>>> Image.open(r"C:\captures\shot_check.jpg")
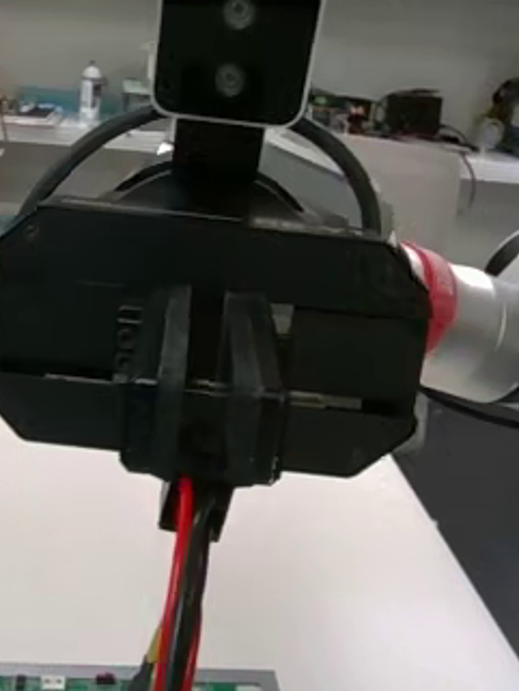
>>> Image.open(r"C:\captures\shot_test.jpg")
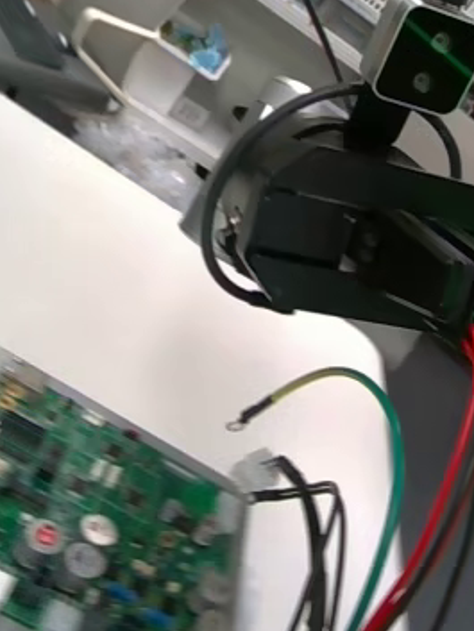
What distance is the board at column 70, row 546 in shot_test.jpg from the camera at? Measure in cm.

38.0 cm.

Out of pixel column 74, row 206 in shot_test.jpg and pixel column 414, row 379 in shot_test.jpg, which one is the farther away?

Pixel column 414, row 379 in shot_test.jpg.

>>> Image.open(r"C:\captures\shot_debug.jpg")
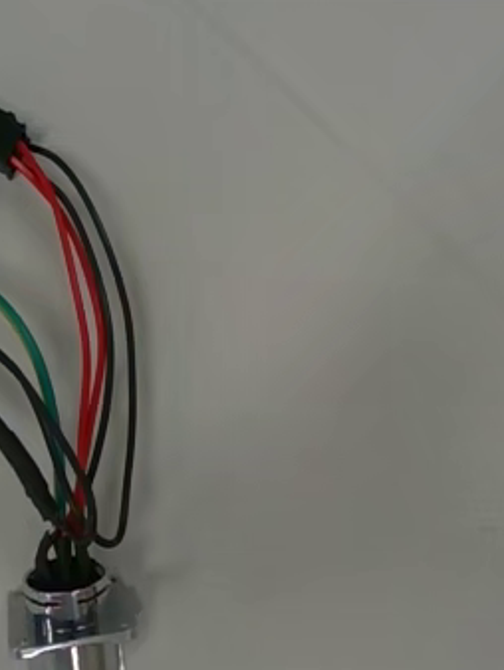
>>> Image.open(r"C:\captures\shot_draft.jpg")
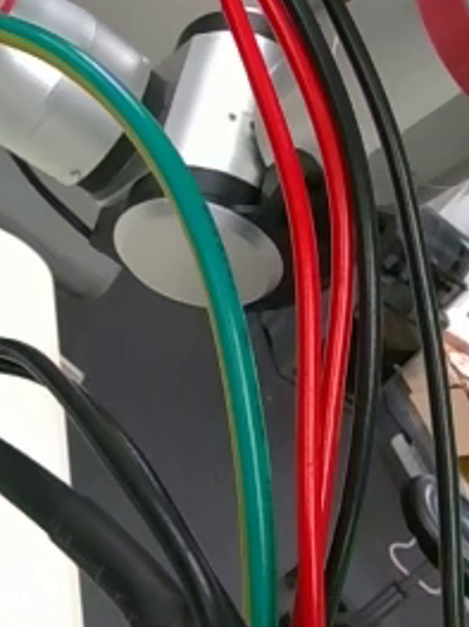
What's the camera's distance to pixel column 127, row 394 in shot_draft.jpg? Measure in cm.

229.6 cm.

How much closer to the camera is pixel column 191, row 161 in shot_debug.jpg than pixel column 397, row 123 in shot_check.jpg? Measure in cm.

271.8 cm.

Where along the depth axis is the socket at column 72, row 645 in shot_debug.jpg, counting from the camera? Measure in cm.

19.0 cm.

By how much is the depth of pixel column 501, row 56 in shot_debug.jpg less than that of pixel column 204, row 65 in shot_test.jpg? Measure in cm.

223.6 cm.

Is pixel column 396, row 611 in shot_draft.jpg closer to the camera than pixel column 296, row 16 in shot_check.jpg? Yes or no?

No.

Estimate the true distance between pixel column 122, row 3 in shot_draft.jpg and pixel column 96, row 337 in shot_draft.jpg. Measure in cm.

85.0 cm.

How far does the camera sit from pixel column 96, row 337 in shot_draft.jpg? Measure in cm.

241.2 cm.

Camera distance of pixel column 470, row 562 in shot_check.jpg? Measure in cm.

218.6 cm.

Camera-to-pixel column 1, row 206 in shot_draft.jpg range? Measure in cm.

170.8 cm.

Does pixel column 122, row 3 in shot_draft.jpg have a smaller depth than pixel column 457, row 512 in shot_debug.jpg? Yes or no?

No.

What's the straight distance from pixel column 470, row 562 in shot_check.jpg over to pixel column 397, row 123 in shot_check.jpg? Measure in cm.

152.2 cm.

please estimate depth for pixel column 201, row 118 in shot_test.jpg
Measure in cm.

266.3 cm.

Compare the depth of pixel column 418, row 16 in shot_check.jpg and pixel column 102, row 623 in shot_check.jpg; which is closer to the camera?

Pixel column 102, row 623 in shot_check.jpg.

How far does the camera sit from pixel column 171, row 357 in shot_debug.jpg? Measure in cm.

22.9 cm.

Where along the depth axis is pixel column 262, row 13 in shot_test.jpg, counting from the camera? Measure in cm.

258.6 cm.

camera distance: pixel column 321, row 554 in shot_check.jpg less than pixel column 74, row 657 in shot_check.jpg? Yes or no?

No.

